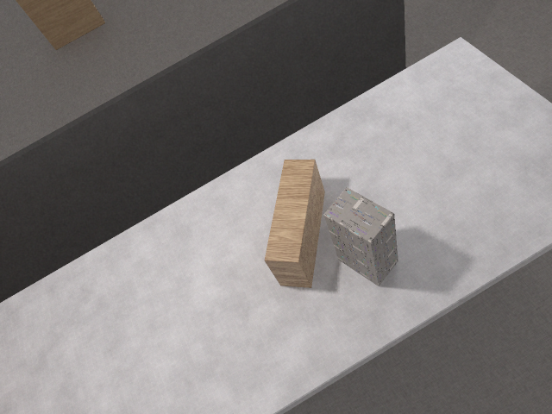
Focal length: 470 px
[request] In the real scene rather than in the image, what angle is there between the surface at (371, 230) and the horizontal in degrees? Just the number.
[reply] 0
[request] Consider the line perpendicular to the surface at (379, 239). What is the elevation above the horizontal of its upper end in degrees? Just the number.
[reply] 1
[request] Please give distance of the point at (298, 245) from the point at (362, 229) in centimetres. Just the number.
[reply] 13.2
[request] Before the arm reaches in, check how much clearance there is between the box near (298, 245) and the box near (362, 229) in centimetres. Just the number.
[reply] 4.6
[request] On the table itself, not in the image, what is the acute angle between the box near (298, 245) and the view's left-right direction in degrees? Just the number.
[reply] 80
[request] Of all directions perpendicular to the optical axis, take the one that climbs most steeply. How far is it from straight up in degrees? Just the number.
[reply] 55
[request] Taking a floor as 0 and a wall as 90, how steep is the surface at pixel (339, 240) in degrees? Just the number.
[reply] 90
